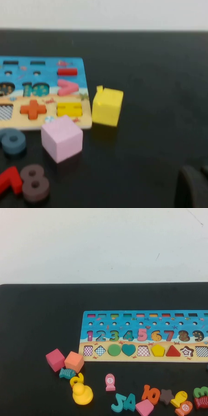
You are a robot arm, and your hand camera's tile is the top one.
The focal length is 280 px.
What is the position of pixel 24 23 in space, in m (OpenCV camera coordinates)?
(-0.168, -0.171, 0.589)

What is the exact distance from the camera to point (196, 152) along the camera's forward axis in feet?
1.025

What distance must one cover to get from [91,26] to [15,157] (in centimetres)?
40.1

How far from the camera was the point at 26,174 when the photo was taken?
0.245 m

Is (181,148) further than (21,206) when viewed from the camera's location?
Yes

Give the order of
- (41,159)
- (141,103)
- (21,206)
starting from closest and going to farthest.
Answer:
(21,206) < (41,159) < (141,103)

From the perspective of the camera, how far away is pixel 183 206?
0.349ft

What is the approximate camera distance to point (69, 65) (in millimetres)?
435

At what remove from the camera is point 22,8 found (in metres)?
0.580

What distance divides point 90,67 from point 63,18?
207 millimetres

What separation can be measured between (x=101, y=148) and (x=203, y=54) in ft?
1.022

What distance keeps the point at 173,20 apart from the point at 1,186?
52.5 centimetres

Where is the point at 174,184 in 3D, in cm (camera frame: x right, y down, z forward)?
(6.7, 7.7, 27.3)

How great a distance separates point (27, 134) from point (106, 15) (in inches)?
15.06

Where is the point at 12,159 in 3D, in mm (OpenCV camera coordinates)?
(-91, 56, 272)

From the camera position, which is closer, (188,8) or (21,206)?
(21,206)

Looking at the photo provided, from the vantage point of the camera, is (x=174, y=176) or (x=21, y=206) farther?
(x=174, y=176)

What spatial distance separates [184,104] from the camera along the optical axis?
38.7 centimetres

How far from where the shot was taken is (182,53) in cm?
50.9

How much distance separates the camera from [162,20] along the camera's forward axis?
623 mm

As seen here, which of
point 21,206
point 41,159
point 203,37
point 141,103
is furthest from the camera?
point 203,37

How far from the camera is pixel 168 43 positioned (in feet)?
1.759

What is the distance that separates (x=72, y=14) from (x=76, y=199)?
44.6cm
